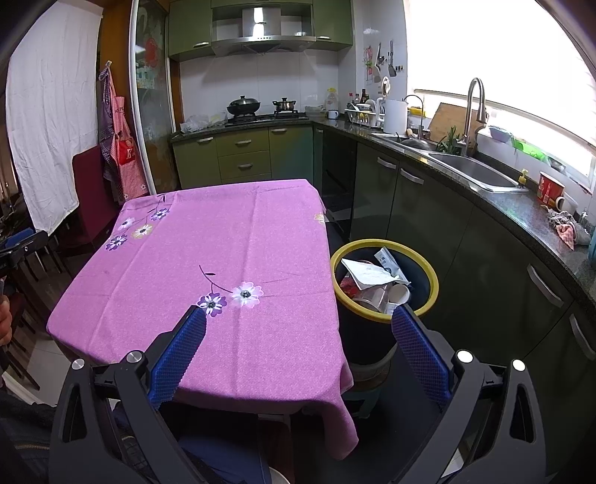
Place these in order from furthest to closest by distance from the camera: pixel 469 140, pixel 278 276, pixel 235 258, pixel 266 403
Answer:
pixel 469 140, pixel 235 258, pixel 278 276, pixel 266 403

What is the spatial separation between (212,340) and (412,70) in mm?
1895

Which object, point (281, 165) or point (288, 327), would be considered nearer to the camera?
point (288, 327)

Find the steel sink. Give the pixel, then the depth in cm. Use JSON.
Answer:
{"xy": [473, 173], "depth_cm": 78.8}

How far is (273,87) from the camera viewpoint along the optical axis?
2.000m

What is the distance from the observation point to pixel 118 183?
1.142 metres

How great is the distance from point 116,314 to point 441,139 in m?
1.527

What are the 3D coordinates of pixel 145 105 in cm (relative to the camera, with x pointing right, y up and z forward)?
(-106.2, 98.6, 113.6)

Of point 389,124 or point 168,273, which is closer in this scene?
point 168,273

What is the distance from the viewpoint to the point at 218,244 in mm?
448

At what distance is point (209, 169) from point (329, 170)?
3.462 ft

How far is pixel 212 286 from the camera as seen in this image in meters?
0.353

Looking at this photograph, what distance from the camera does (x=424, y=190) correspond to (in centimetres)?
70.8

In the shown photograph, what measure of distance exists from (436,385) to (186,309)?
33.8 centimetres

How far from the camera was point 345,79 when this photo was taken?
188.8cm

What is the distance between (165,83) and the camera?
1.419m

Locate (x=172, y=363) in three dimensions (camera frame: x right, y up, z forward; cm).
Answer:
(-4.8, -4.6, 7.1)

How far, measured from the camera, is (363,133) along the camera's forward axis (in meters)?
1.161
